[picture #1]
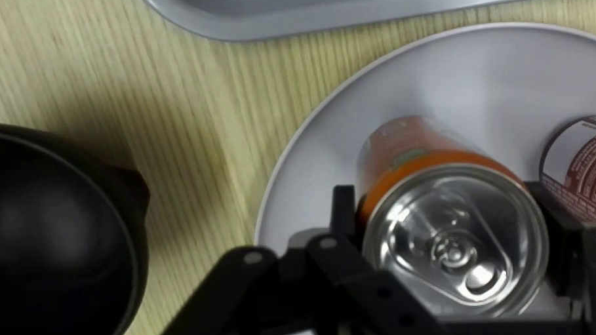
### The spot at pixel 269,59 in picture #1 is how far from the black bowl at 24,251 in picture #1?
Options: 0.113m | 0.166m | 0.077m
0.166m

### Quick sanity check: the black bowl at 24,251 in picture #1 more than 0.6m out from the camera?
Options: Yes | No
No

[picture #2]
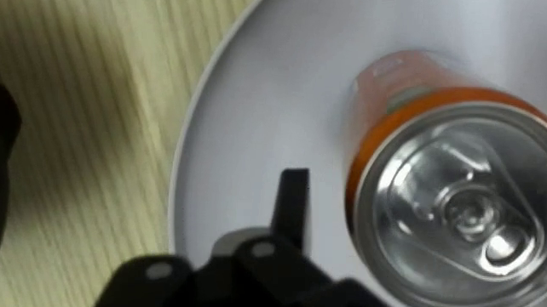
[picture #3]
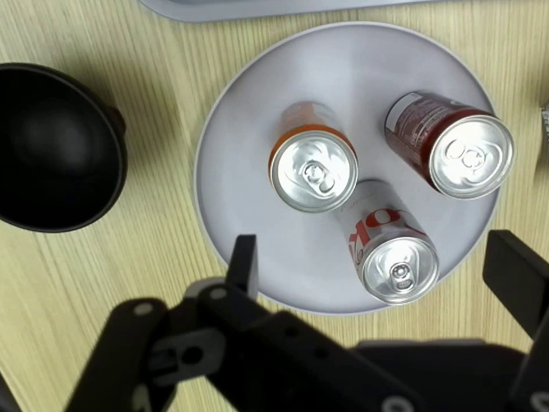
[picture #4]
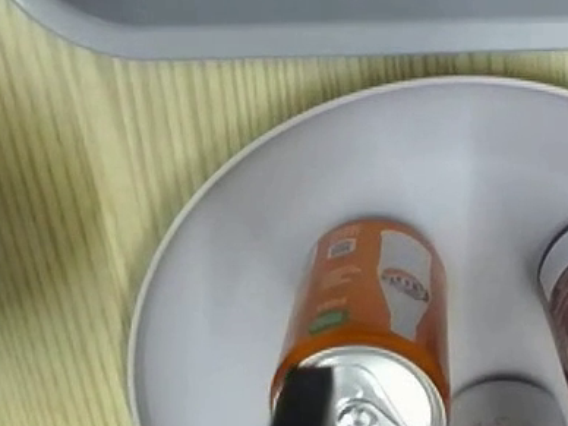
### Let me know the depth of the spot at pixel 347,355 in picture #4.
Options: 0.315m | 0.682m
0.315m

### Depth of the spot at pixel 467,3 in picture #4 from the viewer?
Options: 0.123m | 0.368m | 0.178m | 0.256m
0.368m

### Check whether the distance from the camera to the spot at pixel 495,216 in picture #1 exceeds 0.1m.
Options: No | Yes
Yes

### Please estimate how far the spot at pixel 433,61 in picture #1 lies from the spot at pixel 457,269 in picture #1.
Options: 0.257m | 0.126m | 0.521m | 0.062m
0.126m

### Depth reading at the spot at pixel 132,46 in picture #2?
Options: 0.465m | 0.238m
0.238m

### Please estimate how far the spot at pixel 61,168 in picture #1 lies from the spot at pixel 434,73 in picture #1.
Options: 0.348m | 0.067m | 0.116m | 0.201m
0.201m

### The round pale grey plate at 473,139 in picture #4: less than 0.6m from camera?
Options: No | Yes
Yes

